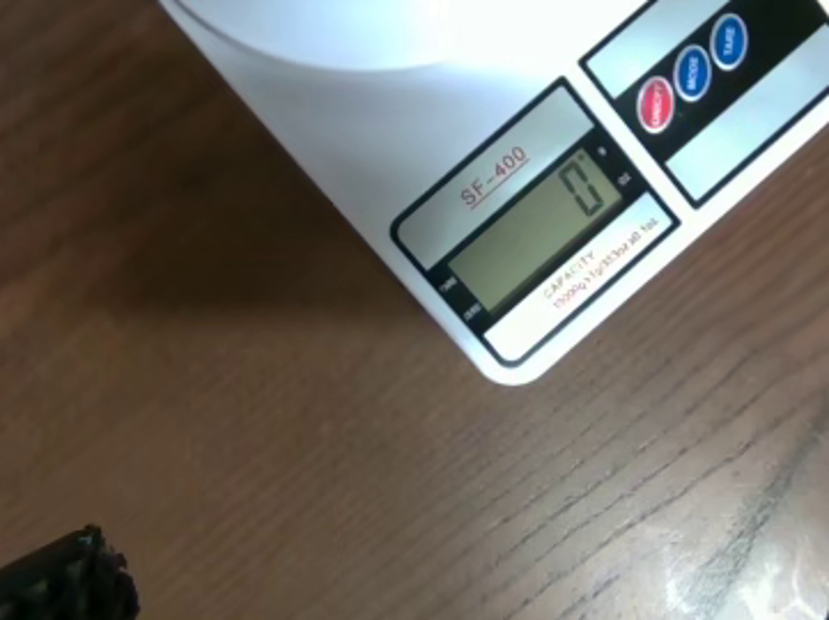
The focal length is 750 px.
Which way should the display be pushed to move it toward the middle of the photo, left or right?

left

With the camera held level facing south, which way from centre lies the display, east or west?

west

